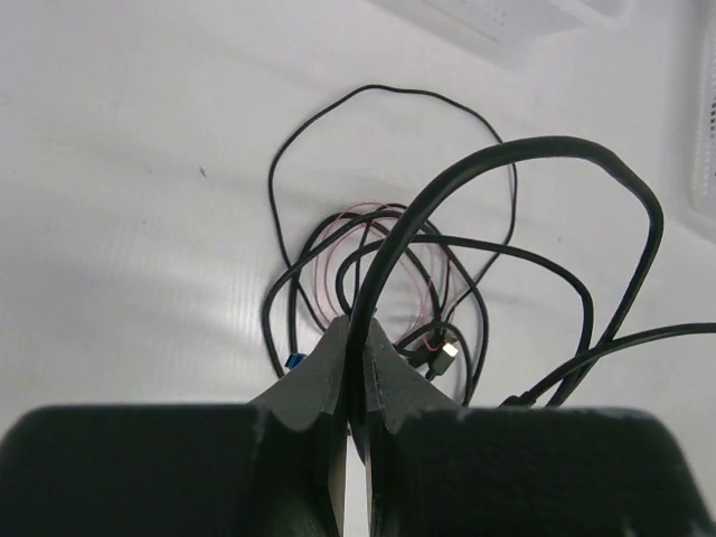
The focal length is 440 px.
Input: Estimate depth: the spot at pixel [605, 93].
Output: About 485 mm.
Input: Estimate how far from the lens the spot at pixel [138, 200] is.
Output: About 292 mm.
Input: Where along the depth axis is the spot at pixel [87, 225], counting from the camera?
Output: About 280 mm.
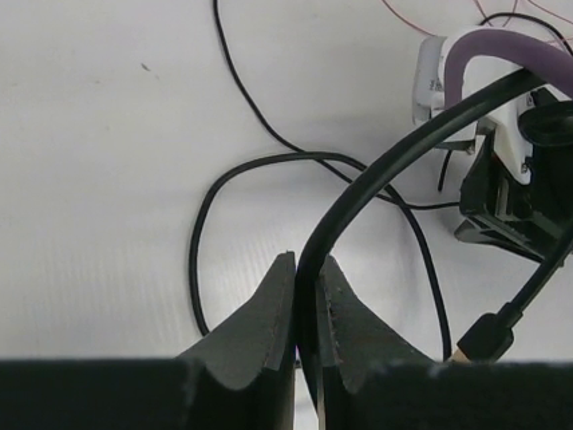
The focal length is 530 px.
Input: Estimate depth: the spot at pixel [438, 111].
Output: About 238 mm.
Input: Estimate how far from the lens the spot at pixel [553, 192] is.
Output: About 269 mm.
Input: Where along the depth axis is the spot at pixel [155, 3], counting from the camera?
Output: About 375 mm.
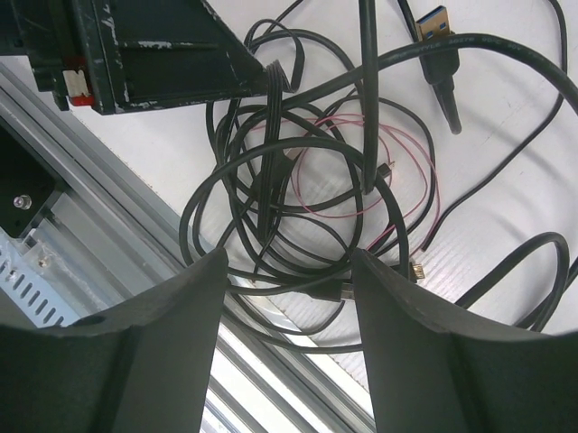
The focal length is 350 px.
Input: Estimate depth: the spot at pixel [221, 395].
Output: About 282 mm.
Input: Estimate how far from the lens the spot at pixel [86, 34] is.
Output: About 125 mm.
Input: Where along the depth axis is the spot at pixel [317, 364], counting from the camera?
Output: About 272 mm.
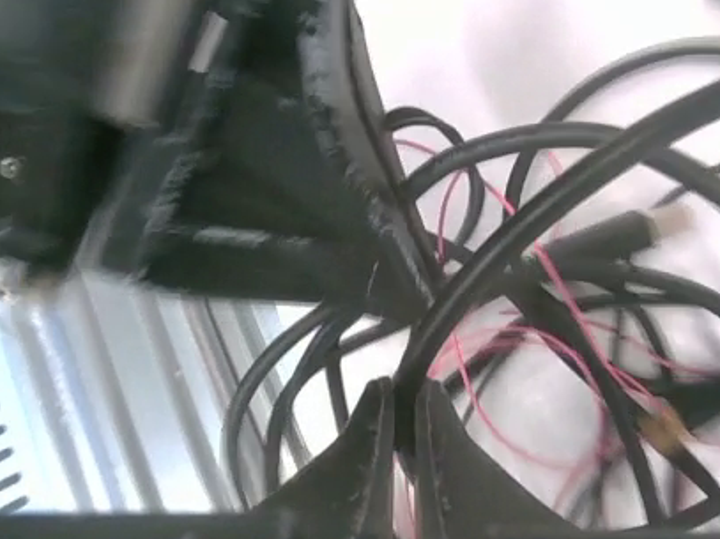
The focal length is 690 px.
Input: Estimate depth: the spot at pixel [512, 333].
Output: About 243 mm.
Input: Estimate how far from the lens the spot at pixel [266, 228] is.
Output: About 152 mm.
Input: Where along the depth axis is the spot at pixel [260, 311], counting from the camera?
Output: About 285 mm.
